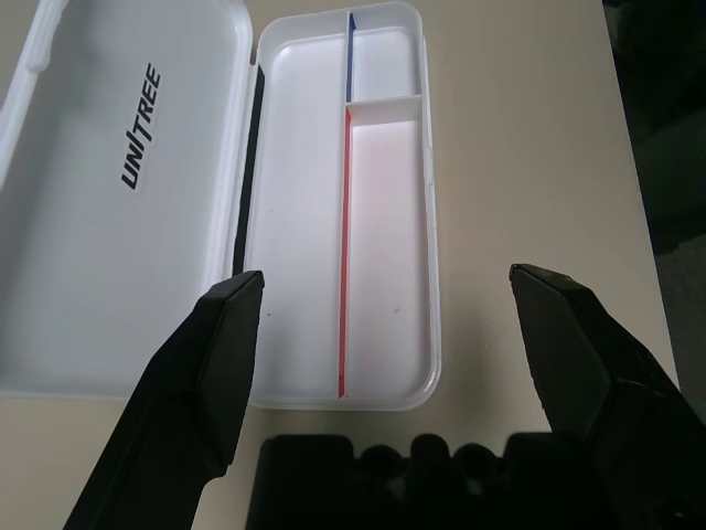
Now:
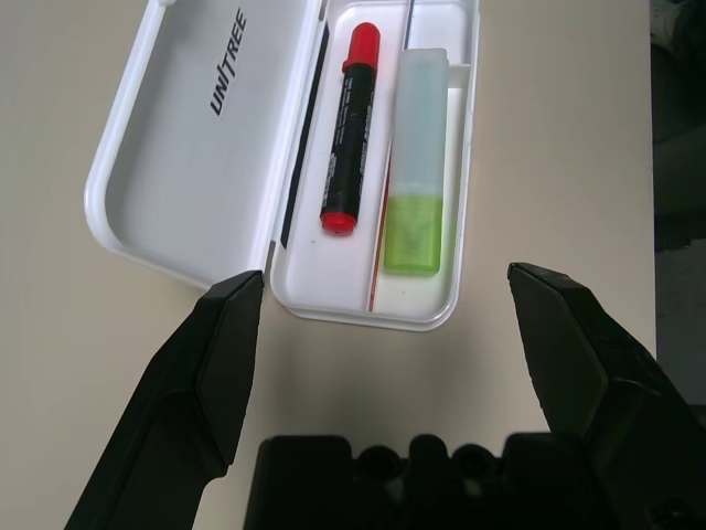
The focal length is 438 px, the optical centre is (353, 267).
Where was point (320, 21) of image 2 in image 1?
[252, 65]
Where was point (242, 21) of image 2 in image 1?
[154, 77]
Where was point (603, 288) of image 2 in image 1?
hidden
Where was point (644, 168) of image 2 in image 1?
[629, 189]
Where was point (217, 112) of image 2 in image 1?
[132, 185]
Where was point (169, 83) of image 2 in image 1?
[58, 162]
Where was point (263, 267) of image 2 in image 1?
hidden
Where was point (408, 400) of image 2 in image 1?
hidden
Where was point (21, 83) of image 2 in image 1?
out of view
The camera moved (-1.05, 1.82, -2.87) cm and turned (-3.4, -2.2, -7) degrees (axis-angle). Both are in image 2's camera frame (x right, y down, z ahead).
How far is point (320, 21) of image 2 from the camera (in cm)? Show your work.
Match in image 1: (252, 65)
Lens distortion: small
Corrected for the turn = (252, 65) rotated by (3.4, 2.2, 7) degrees = (294, 24)
Disparity in x = 294 - 320 = -26 px
Pixels from centre = 294 - 353 = -59 px
Depth = (focal length * move right - pixels from centre * move ahead) / disparity = (438 * (-1.05) - (-59) * (-2.87)) / (-26) = (-459.9 - 169.33) / (-26) = -629.23 / (-26) = 24.2 cm
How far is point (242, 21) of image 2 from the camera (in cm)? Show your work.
Match in image 1: (154, 77)
Lens distortion: small
Corrected for the turn = (154, 77) rotated by (3.4, 2.2, 7) degrees = (195, 26)
Disparity in x = 195 - 242 = -47 px
Pixels from centre = 195 - 353 = -158 px
Depth = (focal length * move right - pixels from centre * move ahead) / disparity = (438 * (-1.05) - (-158) * (-2.87)) / (-47) = (-459.9 - 453.46) / (-47) = -913.36 / (-47) = 19.4 cm
